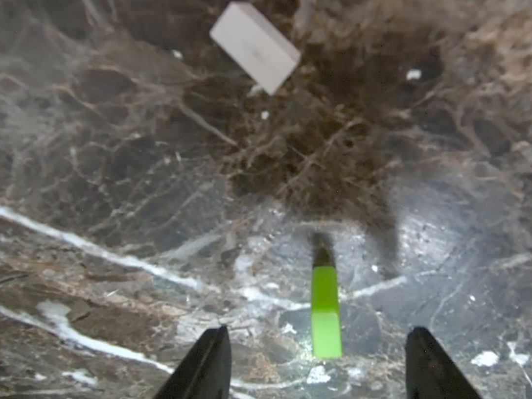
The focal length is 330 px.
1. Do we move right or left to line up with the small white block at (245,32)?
Left
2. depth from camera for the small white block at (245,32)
6.2 centimeters
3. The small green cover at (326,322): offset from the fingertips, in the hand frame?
0.3 centimeters right, 1.0 centimeters up and 0.0 centimeters back
